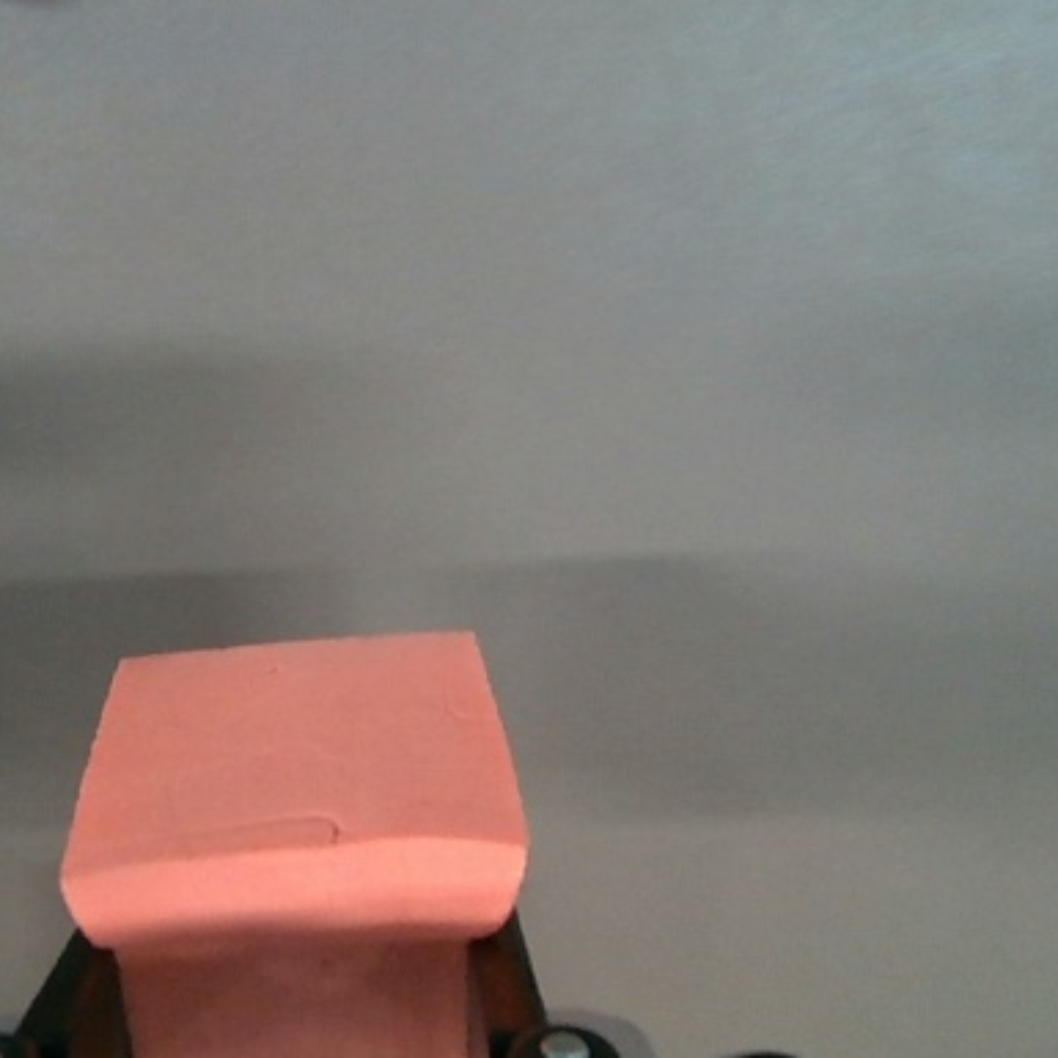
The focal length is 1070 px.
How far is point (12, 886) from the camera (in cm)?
32.8
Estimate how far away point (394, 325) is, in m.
0.268
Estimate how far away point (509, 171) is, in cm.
25.5
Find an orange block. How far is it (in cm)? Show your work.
Pixel: (295, 845)
Opposite edges: (77, 921), (516, 895)
Apparent size = √((516 - 77)² + (921 - 895)²) = 440 px
Actual size ≈ 5.7 cm
Distance = focal length × actual size / apparent size = 1070 × 5.7 / 440 = 13.9 cm
